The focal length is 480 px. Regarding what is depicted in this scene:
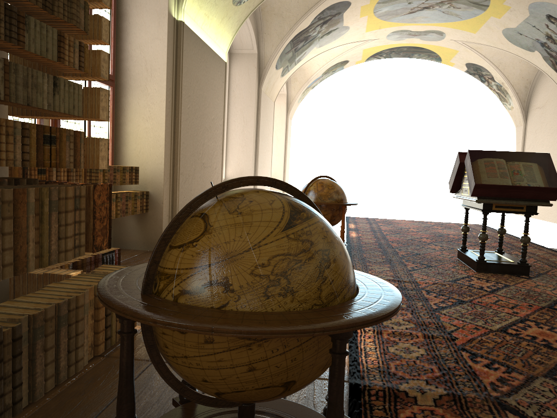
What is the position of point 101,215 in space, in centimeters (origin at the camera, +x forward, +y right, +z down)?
(418, -153, -2)

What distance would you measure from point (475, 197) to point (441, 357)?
14.2 ft

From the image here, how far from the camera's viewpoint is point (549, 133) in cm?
1981

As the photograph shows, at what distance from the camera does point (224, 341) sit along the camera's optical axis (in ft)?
5.53

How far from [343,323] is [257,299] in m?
0.31

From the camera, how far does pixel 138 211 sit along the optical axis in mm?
7887

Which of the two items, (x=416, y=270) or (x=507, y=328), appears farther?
(x=416, y=270)

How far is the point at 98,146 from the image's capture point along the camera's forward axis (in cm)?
408

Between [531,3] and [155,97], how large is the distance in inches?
500

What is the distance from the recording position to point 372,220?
16.0 metres

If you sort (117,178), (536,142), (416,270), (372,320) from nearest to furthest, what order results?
(372,320)
(117,178)
(416,270)
(536,142)

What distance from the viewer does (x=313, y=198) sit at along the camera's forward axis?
833cm

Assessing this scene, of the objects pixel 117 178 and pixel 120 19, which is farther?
pixel 120 19

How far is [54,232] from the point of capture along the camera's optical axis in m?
3.56

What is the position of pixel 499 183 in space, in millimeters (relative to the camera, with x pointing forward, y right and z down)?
(7284, 3340, -536)

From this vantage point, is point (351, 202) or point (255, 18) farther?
point (255, 18)

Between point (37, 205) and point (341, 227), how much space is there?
5.67 m

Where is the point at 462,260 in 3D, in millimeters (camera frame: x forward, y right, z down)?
(8609, 3277, 745)

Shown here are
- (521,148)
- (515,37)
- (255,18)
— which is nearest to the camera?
(255,18)

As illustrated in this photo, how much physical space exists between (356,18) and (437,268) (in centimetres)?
1232

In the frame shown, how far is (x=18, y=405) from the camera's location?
8.88 ft

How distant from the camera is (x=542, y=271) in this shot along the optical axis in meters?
8.06

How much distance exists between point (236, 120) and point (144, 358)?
12.9m
